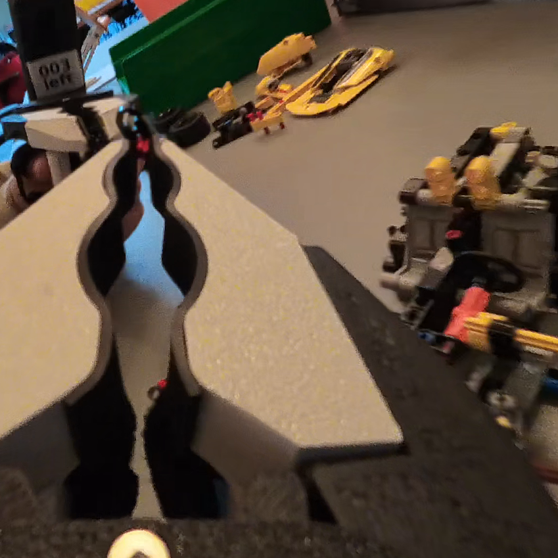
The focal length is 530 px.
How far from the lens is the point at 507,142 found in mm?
268

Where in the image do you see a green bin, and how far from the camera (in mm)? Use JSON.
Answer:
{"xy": [221, 28], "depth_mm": 630}

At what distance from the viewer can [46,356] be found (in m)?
0.072

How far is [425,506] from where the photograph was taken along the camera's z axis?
6.8 cm

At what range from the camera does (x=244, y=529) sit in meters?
0.057

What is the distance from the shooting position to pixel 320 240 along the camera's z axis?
13.66 inches

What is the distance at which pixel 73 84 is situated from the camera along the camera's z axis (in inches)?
14.14

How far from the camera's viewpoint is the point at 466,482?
7.1 centimetres

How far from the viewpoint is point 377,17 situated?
0.634 meters

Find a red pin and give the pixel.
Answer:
(144, 144)
